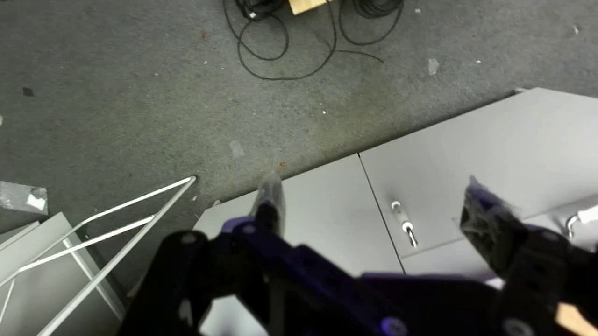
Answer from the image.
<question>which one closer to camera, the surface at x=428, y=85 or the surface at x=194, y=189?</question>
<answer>The surface at x=428, y=85</answer>
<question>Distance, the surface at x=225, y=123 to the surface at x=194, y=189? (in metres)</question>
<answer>About 0.32 meters</answer>
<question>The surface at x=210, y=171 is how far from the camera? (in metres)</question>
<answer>About 1.41 meters</answer>
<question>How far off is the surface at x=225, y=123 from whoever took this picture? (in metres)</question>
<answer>About 1.34 meters</answer>
